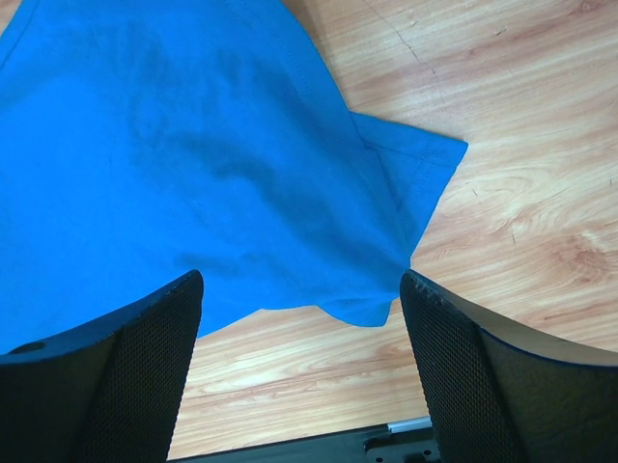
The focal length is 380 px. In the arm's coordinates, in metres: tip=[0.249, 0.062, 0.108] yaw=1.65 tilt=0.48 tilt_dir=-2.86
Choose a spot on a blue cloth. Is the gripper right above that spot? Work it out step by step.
Blue cloth: pixel (181, 135)
Where the gripper would land: (316, 211)
Offset right in the picture: about -0.080 m
Offset up in the picture: about 0.042 m
Picture right, in the arm's axes = (cos(yaw), sin(yaw)) = (cos(1.65), sin(1.65)) = (-0.079, 0.997)
Picture up, in the arm's axes = (-sin(yaw), cos(yaw)) = (-0.997, -0.079)
Move = offset right * picture right + offset up * picture up = -0.080 * (-0.079, 0.997) + 0.042 * (-0.997, -0.079) = (-0.036, -0.083) m
New position = tip + move = (0.249, 0.062) + (-0.036, -0.083) = (0.213, -0.021) m
Distance to move = sqrt((-0.036)^2 + (-0.083)^2) = 0.090 m
Lined up (within 0.02 m)? 0.090 >= 0.02, so no
